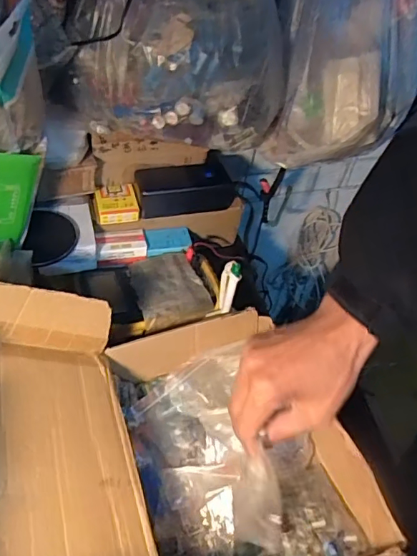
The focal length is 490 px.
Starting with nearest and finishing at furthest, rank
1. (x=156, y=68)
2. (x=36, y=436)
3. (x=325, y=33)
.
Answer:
(x=36, y=436) < (x=156, y=68) < (x=325, y=33)

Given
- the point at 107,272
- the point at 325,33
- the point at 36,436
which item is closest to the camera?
the point at 36,436

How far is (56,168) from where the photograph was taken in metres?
0.59

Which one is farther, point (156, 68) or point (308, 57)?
point (308, 57)

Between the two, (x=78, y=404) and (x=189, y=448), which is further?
(x=189, y=448)

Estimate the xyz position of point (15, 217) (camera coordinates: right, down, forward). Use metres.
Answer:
(-0.212, -0.066, 0.512)

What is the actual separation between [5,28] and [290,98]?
1.032 feet

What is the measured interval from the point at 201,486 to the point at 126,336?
7.59 inches

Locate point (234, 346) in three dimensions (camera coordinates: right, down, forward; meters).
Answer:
(0.027, 0.077, 0.593)

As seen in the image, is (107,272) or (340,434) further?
(107,272)

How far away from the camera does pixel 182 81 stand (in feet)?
1.52

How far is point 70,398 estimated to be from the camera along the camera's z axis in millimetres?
452

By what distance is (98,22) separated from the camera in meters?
0.49

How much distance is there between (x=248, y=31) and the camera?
462 mm

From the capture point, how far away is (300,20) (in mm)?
531

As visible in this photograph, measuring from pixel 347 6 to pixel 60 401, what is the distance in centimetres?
49.4

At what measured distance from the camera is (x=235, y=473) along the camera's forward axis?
1.600 ft

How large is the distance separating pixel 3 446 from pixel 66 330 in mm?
123

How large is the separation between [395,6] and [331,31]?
69 mm

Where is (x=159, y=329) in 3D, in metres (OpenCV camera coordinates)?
(-0.064, 0.062, 0.617)

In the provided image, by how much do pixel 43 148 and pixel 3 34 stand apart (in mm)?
126

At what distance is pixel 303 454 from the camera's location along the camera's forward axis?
0.53 m

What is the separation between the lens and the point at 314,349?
0.44m
